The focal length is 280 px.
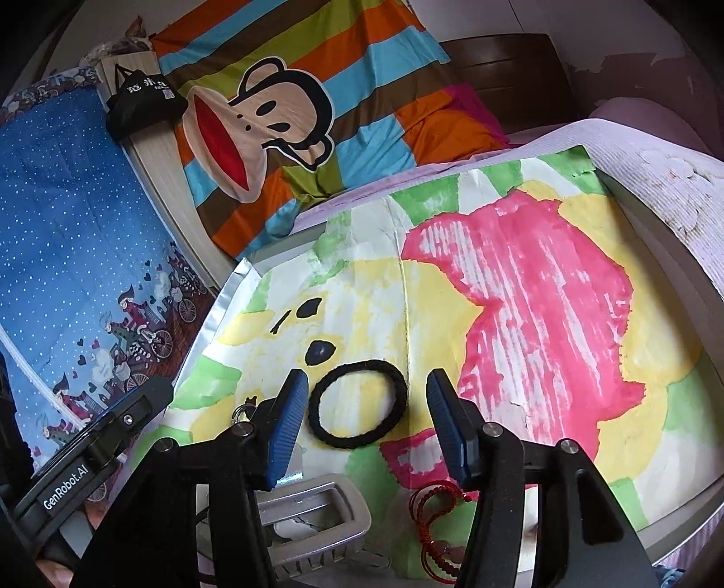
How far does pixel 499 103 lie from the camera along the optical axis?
0.940 metres

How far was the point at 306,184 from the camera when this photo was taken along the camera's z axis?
3.273 ft

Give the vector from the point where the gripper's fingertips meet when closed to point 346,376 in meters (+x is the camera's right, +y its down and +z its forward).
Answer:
(-0.011, 0.006, 0.031)

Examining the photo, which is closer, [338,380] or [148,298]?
[338,380]

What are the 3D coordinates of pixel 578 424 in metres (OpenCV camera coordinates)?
(0.097, 0.053, 0.089)

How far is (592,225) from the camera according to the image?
14.1cm

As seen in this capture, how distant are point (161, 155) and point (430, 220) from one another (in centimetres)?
127.8

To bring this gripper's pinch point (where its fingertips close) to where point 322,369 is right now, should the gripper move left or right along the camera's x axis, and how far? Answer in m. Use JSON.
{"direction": "left", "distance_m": 0.027}

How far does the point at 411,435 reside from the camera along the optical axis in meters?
0.122

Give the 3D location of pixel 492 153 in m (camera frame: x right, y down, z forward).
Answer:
(0.425, -0.501, 0.749)

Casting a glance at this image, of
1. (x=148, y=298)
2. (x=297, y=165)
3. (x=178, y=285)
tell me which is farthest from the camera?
(x=297, y=165)

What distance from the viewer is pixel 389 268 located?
20.6 centimetres

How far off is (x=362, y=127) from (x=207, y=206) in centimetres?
74.9

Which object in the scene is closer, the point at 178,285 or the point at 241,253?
the point at 178,285

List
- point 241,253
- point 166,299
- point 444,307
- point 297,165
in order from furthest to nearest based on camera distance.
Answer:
point 241,253 → point 297,165 → point 166,299 → point 444,307

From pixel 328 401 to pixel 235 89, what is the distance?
1.433m

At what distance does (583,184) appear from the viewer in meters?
0.151

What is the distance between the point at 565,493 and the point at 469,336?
107mm

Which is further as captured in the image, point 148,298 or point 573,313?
point 148,298

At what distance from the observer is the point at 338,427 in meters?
0.139

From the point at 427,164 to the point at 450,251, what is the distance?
0.784 meters

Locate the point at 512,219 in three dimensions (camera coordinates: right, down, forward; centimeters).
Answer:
(10.7, -6.2, 17.4)

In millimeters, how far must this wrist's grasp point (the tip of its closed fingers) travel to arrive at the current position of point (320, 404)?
42

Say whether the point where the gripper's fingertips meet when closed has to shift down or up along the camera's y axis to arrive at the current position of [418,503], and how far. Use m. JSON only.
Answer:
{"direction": "down", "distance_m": 0.049}

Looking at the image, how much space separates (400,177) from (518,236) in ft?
2.529

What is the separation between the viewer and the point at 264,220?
1.029 meters

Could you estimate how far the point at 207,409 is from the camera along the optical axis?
175 mm
